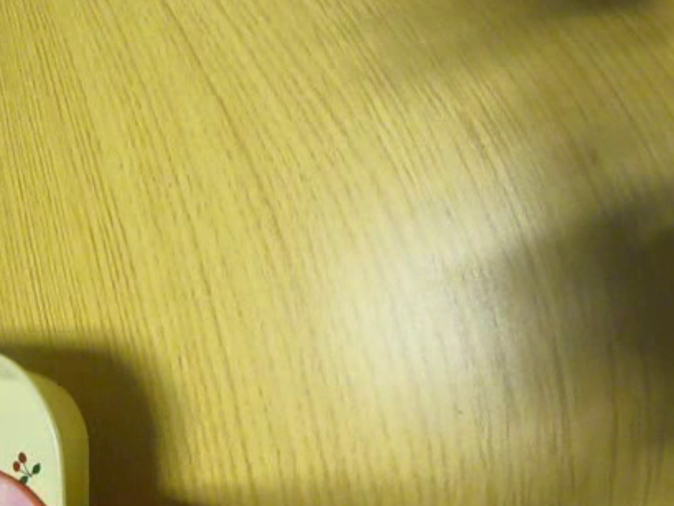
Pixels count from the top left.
Q: How do the spot at (506, 307) and the spot at (196, 432) compare, which is closer to the camera? Answer in a sentence.
A: The spot at (506, 307) is closer to the camera.
Q: How do the spot at (191, 112) and the spot at (470, 182) compare, which is closer to the camera? Answer in a sentence.
A: The spot at (470, 182) is closer to the camera.
Q: How do the spot at (68, 381) and the spot at (402, 328) compare, which is closer to the camera? Answer in a sentence.
A: The spot at (402, 328) is closer to the camera.
